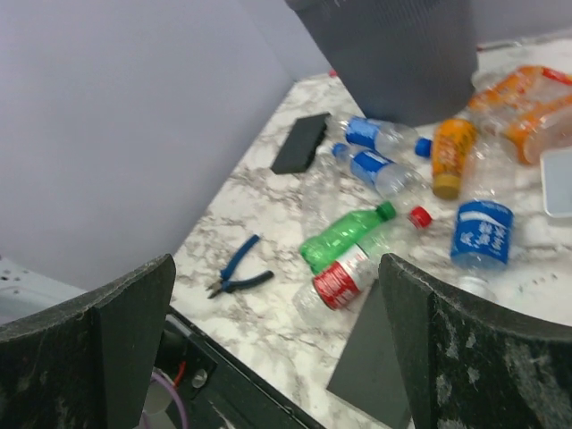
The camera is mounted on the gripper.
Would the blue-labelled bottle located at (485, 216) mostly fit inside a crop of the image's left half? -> no
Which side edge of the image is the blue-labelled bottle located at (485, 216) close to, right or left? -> right
